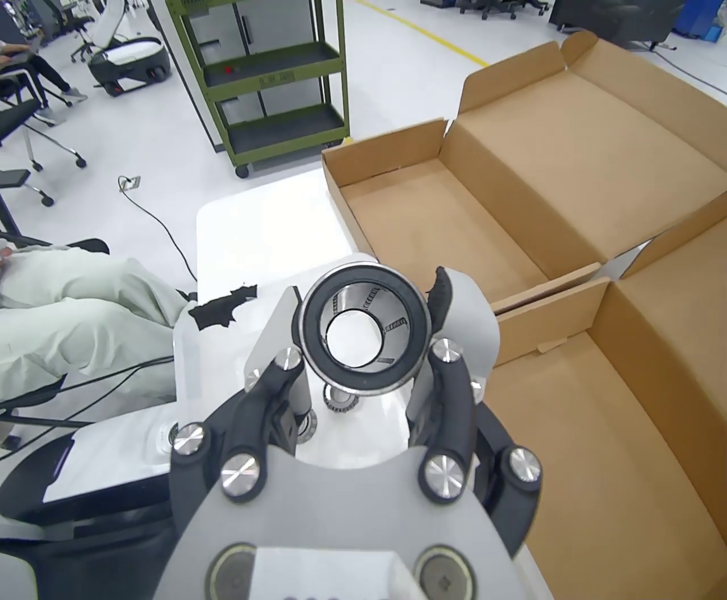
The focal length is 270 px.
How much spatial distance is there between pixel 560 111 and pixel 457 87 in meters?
1.796

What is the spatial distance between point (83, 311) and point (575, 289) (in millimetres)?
761

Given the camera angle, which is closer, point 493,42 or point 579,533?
point 579,533

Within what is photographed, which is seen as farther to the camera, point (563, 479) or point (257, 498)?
point (563, 479)

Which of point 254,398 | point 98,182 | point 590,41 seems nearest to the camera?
point 254,398

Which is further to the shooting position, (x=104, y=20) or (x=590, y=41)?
(x=104, y=20)

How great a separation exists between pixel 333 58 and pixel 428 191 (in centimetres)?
113.6

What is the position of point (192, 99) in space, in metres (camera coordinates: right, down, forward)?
(-0.852, -0.985, 1.380)

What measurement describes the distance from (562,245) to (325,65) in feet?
4.270

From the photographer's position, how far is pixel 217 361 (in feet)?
1.027

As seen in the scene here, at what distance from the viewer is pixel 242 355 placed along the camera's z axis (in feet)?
1.050

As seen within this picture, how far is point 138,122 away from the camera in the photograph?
1.921m

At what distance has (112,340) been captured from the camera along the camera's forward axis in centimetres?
50.3

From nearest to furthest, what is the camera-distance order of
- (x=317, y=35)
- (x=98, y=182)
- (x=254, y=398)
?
1. (x=254, y=398)
2. (x=317, y=35)
3. (x=98, y=182)

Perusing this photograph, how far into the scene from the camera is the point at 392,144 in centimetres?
42.2

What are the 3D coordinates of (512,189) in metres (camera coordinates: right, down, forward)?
(0.207, -0.126, 0.346)

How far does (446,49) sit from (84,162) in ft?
9.202

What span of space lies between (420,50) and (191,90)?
183.6 centimetres

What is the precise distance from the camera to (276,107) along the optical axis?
1.494 m

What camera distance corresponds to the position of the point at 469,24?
2448 mm

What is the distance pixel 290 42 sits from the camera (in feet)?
4.244

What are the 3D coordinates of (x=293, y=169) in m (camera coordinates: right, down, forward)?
(-0.326, -0.628, 1.458)

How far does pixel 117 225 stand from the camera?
1.327 m
